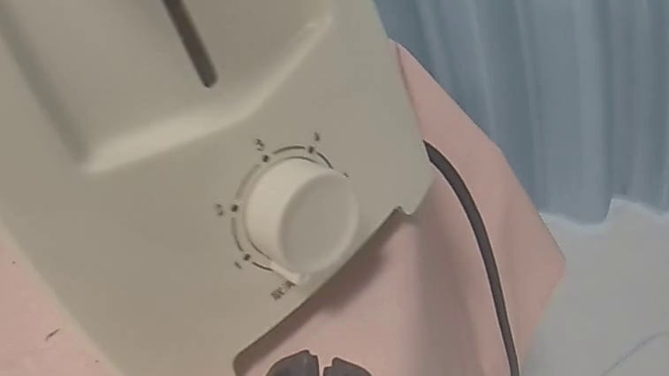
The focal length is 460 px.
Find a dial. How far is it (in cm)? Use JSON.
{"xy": [297, 218], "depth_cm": 11.2}
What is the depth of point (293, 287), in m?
0.129
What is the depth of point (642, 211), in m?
1.004
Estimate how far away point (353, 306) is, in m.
0.140
